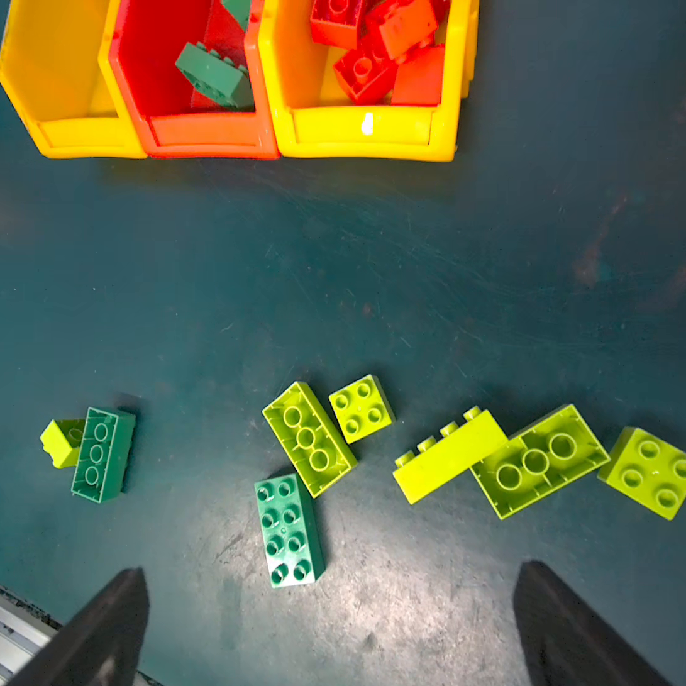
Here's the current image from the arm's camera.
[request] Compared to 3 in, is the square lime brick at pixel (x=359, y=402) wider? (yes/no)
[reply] no
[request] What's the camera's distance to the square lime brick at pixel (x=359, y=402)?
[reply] Estimated at 27.4 cm.
